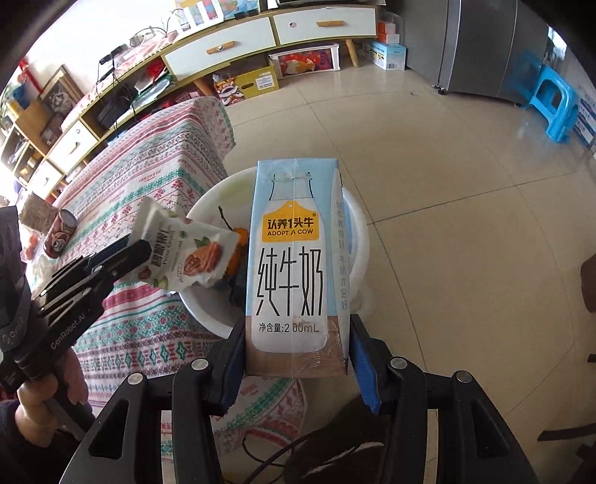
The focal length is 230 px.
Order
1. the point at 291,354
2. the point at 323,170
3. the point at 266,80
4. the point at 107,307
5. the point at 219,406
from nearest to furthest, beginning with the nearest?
the point at 219,406
the point at 291,354
the point at 323,170
the point at 107,307
the point at 266,80

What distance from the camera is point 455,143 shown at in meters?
0.588

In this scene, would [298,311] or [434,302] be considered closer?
[298,311]

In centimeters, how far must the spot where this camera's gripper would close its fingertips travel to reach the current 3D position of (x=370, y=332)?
36.6

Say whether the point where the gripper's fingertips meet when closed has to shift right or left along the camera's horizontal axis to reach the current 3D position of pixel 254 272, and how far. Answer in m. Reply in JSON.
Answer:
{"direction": "left", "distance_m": 0.022}

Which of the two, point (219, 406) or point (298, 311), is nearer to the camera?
point (219, 406)

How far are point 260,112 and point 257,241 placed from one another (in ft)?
2.962

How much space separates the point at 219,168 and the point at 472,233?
626 millimetres

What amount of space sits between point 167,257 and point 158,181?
0.528 feet

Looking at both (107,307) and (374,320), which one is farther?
(374,320)

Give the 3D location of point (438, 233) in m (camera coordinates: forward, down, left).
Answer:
(0.494, -0.071, -0.347)

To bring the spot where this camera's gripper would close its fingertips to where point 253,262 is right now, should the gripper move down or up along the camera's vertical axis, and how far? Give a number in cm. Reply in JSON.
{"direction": "up", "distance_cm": 3.6}

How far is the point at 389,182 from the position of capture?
565 millimetres

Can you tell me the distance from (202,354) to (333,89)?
1054 mm

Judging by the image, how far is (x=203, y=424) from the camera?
0.158ft

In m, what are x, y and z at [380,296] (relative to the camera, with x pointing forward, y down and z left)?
(0.468, 0.075, -0.174)

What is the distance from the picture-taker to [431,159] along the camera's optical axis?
576 millimetres

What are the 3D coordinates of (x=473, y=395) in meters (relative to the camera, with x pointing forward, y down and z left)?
(0.051, 0.045, -0.059)

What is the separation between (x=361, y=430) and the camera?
1.208 ft

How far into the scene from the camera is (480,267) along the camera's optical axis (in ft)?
1.460

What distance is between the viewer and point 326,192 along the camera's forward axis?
117 millimetres

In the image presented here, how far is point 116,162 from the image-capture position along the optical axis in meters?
0.306

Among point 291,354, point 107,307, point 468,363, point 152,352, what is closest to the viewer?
point 291,354

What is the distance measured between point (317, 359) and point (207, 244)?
0.452 ft

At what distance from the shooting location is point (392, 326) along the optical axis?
442 millimetres

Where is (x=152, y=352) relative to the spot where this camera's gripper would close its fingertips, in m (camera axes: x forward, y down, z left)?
(0.043, 0.049, 0.140)

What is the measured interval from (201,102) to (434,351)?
0.720 m
